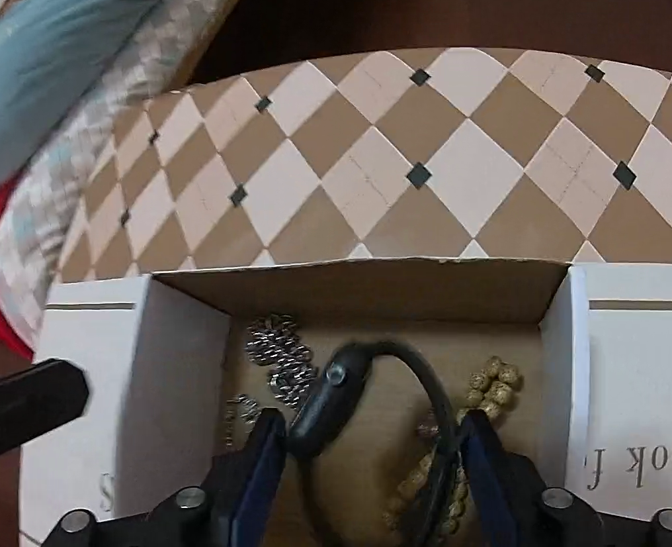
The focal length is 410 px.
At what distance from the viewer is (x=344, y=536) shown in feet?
0.561

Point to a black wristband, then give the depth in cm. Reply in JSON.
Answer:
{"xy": [376, 447], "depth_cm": 18.1}

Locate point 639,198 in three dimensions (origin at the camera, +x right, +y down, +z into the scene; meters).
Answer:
(0.164, -0.046, 0.176)

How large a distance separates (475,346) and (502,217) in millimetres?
71

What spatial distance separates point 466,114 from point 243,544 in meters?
0.245

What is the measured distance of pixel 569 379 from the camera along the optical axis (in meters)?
0.109

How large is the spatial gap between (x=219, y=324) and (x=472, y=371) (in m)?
0.139

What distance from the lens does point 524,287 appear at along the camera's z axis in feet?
0.449

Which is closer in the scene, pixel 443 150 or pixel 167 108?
pixel 443 150

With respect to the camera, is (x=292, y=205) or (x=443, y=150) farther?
(x=292, y=205)

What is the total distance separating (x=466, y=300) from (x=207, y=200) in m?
0.202

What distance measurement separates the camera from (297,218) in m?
0.246

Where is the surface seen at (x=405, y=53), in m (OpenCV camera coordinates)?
(0.048, -0.163, 0.267)

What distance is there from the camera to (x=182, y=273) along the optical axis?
17.1cm

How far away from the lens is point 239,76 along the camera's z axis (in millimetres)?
326

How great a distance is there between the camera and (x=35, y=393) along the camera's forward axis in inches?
3.74

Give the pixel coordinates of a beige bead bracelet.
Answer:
(495, 388)

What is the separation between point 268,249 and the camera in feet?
0.808

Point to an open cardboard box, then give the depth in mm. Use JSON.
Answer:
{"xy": [349, 289], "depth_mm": 164}

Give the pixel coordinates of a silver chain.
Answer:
[276,355]

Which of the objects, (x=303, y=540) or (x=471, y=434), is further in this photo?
(x=303, y=540)
